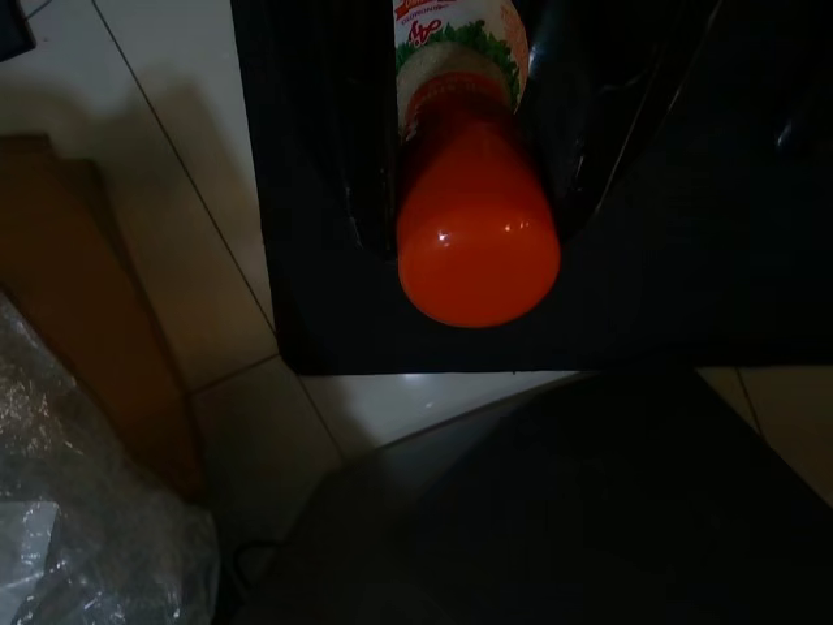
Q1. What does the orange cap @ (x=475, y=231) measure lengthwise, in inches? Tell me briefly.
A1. The longest measurement of the orange cap @ (x=475, y=231) is around 1.4 inches.

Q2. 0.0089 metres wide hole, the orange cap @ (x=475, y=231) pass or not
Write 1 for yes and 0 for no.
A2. 0

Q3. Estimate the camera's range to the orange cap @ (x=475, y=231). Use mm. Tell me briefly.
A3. The orange cap @ (x=475, y=231) appears at a camera distance of 70 millimetres.

